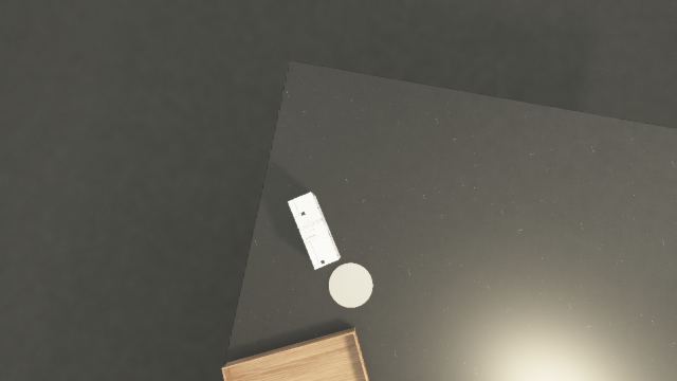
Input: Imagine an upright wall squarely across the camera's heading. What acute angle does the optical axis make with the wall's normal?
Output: 84 deg
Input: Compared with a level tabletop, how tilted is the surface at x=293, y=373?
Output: 0 deg
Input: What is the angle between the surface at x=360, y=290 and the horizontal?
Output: 0 deg
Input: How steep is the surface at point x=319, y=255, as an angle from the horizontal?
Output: 0 deg
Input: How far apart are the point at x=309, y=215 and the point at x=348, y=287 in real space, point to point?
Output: 192 millimetres
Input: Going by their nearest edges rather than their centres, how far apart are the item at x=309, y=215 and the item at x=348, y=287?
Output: 16 millimetres
